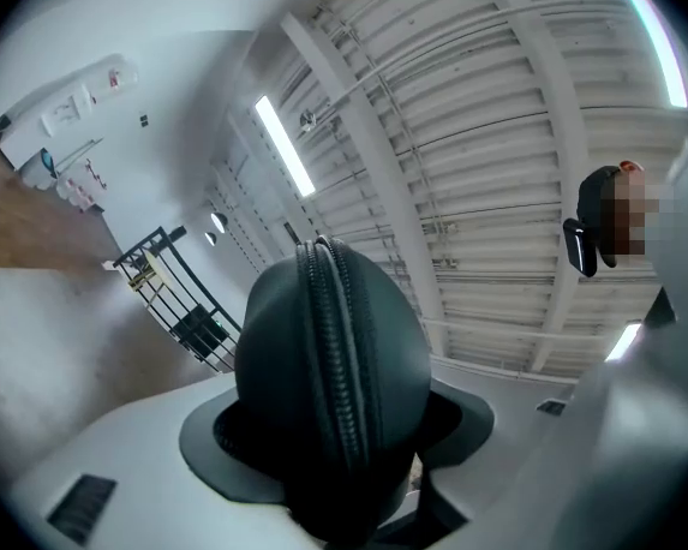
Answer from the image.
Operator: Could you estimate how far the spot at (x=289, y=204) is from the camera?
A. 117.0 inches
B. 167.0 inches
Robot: A
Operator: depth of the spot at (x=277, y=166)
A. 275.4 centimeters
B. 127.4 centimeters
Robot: A
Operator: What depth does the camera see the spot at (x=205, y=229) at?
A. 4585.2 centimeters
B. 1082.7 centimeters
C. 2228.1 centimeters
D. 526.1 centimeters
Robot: D
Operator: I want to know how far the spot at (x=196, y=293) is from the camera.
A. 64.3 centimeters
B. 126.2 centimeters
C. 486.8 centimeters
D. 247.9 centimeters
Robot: C
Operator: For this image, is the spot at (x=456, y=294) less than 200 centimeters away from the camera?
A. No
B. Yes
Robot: A
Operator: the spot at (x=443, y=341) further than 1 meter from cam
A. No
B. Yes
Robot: B
